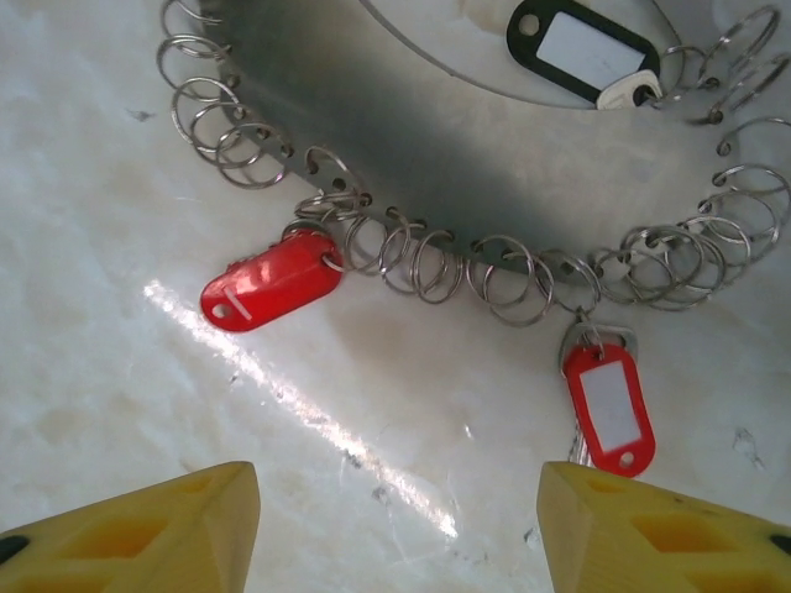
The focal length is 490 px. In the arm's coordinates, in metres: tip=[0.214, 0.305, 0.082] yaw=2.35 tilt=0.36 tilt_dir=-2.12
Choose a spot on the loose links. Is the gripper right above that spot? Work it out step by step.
Loose links: at (492, 274)
Spot straight below the gripper: (416, 383)
Offset right in the picture ~ 0.025 m
Offset up in the picture ~ 0.038 m
Picture right, in the arm's axes = (cos(yaw), sin(yaw)) = (cos(2.35), sin(2.35)) = (-0.703, 0.711)
Picture up, in the arm's axes = (-sin(yaw), cos(yaw)) = (-0.711, -0.703)
Move = offset right * picture right + offset up * picture up = 0.025 * (-0.703, 0.711) + 0.038 * (-0.711, -0.703) = (-0.045, -0.009) m
New position = tip + move = (0.214, 0.305) + (-0.045, -0.009) = (0.169, 0.296) m
Length of the move = sqrt((-0.045)**2 + (-0.009)**2) = 0.046 m
Lined up (within 0.02 m)? 0.046 >= 0.02, so no
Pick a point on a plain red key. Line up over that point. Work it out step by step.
Plain red key: at (272, 282)
Spot straight below the gripper: (416, 383)
Offset right in the picture ~ -0.046 m
Offset up in the picture ~ 0.034 m
Picture right, in the arm's axes = (cos(yaw), sin(yaw)) = (cos(2.35), sin(2.35)) = (-0.703, 0.711)
Picture up, in the arm's axes = (-sin(yaw), cos(yaw)) = (-0.711, -0.703)
Move = offset right * picture right + offset up * picture up = -0.046 * (-0.703, 0.711) + 0.034 * (-0.711, -0.703) = (0.008, -0.057) m
New position = tip + move = (0.214, 0.305) + (0.008, -0.057) = (0.222, 0.248) m
Length of the move = sqrt(0.008**2 + (-0.057)**2) = 0.058 m
Lined up before moving (within 0.02 m)? 0.058 >= 0.02, so no
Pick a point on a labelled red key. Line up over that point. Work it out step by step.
Labelled red key: at (608, 408)
Spot straight below the gripper: (416, 383)
Offset right in the picture ~ 0.064 m
Offset up in the picture ~ -0.007 m
Picture right, in the arm's axes = (cos(yaw), sin(yaw)) = (cos(2.35), sin(2.35)) = (-0.703, 0.711)
Picture up, in the arm's axes = (-sin(yaw), cos(yaw)) = (-0.711, -0.703)
Move = offset right * picture right + offset up * picture up = 0.064 * (-0.703, 0.711) + (-0.007) * (-0.711, -0.703) = (-0.040, 0.050) m
New position = tip + move = (0.214, 0.305) + (-0.040, 0.050) = (0.174, 0.355) m
Length of the move = sqrt((-0.040)**2 + 0.050**2) = 0.064 m
Lined up before moving (within 0.02 m)? 0.064 >= 0.02, so no
